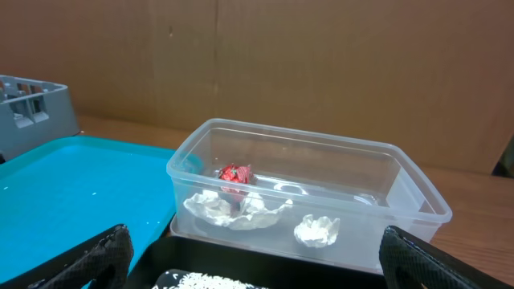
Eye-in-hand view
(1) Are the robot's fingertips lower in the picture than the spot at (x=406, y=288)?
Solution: no
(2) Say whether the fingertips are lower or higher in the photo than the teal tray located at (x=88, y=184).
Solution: lower
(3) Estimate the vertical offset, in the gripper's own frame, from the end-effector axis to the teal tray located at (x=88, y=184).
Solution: down: 15.8 cm
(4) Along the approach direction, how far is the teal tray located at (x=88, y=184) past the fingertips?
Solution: 27.3 cm
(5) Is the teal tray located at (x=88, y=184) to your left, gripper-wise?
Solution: yes
